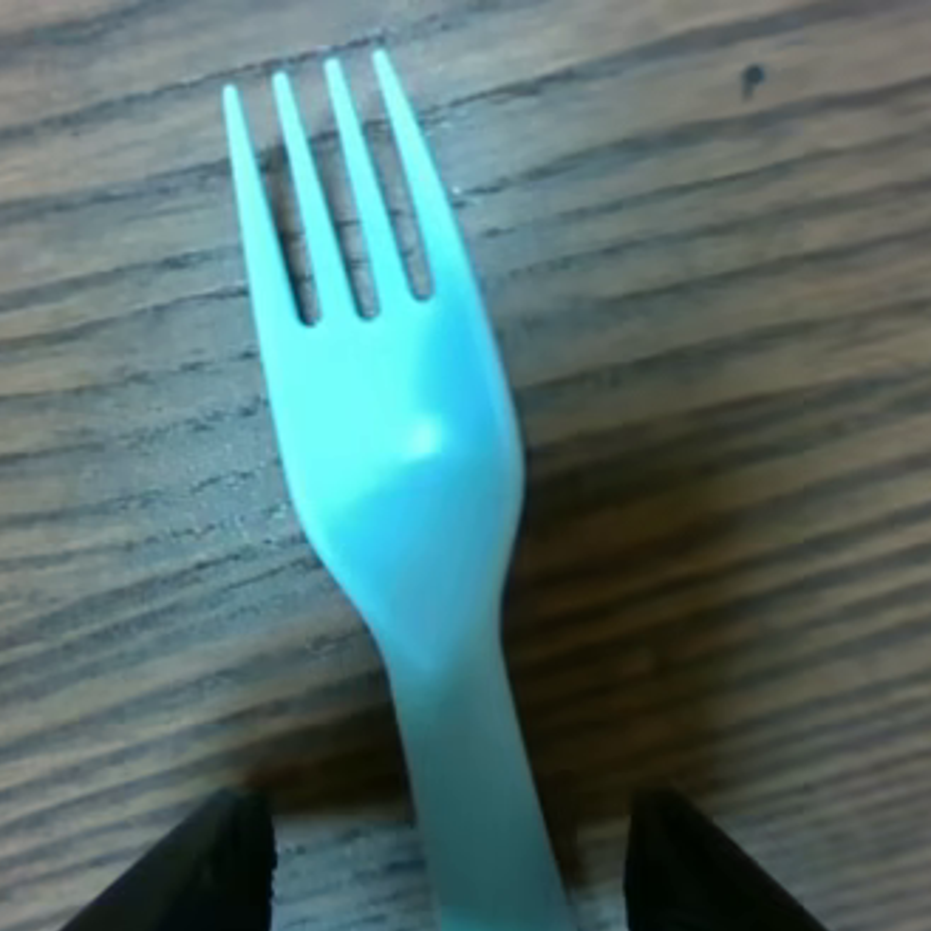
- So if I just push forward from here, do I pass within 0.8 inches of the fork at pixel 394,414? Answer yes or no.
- no
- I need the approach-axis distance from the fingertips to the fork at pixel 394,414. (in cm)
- About 2.1 centimetres.
